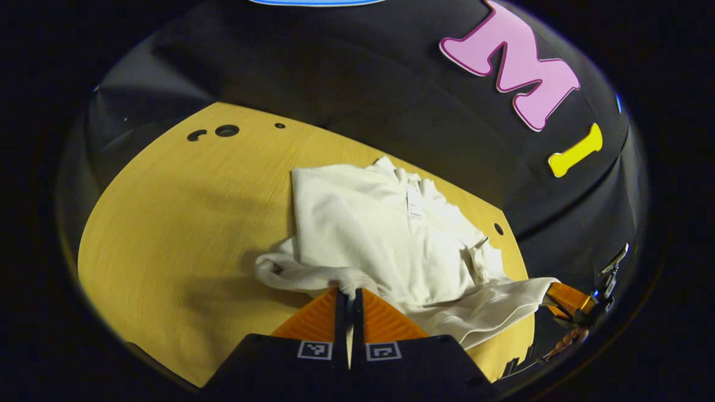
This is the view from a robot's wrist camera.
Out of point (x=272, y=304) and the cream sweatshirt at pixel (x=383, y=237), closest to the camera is point (x=272, y=304).
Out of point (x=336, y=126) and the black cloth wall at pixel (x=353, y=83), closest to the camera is the black cloth wall at pixel (x=353, y=83).
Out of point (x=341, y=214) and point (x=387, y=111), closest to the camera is point (x=341, y=214).
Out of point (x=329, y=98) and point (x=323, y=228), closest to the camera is point (x=323, y=228).
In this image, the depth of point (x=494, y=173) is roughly 46 centimeters.
